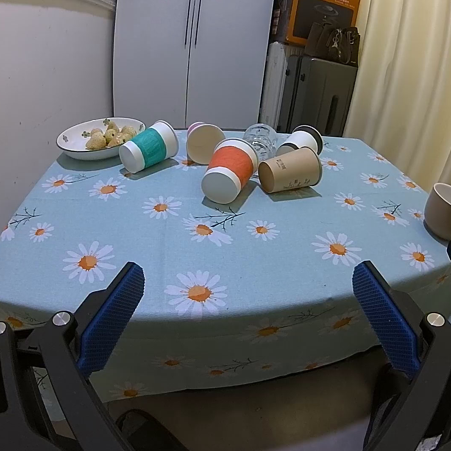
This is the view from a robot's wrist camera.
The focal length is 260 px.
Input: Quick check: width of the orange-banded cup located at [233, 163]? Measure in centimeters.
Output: 6.4 cm
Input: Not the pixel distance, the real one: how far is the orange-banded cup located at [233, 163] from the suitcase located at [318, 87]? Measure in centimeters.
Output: 108.4 cm
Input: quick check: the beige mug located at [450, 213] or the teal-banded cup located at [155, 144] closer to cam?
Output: the beige mug
